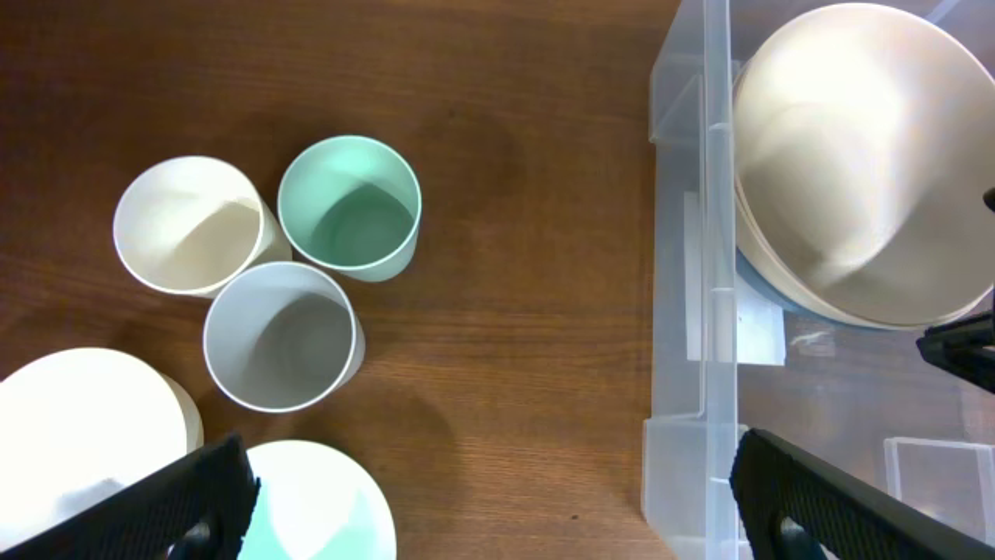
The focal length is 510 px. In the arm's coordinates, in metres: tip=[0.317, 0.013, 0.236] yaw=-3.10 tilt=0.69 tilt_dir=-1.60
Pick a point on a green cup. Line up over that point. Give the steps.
Green cup: at (350, 193)
Where the gripper would land: (475, 419)
Gap right in the picture: about -0.087 m
Gap up in the picture: about 0.147 m
Picture right, in the arm's axes = (cos(yaw), sin(yaw)) = (cos(-3.10), sin(-3.10)) = (-0.999, -0.042)
Picture up, in the arm's axes = (-sin(yaw), cos(yaw)) = (0.042, -0.999)
Move = gap right * picture right + gap up * picture up = -0.087 * (-0.999, -0.042) + 0.147 * (0.042, -0.999) = (0.093, -0.143) m
Target = tip + move = (0.317, 0.013) + (0.093, -0.143) = (0.410, -0.130) m
Distance to move = sqrt(0.093^2 + (-0.143)^2) = 0.171 m
Already lined up (within 0.02 m)? 0.171 >= 0.02, so no
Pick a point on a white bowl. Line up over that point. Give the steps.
White bowl: at (865, 100)
Where the gripper would land: (475, 419)
Gap right in the picture: about 0.271 m
Gap up in the picture: about 0.222 m
Picture right, in the arm's axes = (cos(yaw), sin(yaw)) = (cos(-3.10), sin(-3.10)) = (-0.999, -0.042)
Picture up, in the arm's axes = (-sin(yaw), cos(yaw)) = (0.042, -0.999)
Move = gap right * picture right + gap up * picture up = 0.271 * (-0.999, -0.042) + 0.222 * (0.042, -0.999) = (-0.261, -0.233) m
Target = tip + move = (0.317, 0.013) + (-0.261, -0.233) = (0.056, -0.220) m
Distance to move = sqrt((-0.261)^2 + (-0.233)^2) = 0.350 m
Already lined up (within 0.02 m)? 0.350 >= 0.02, so no
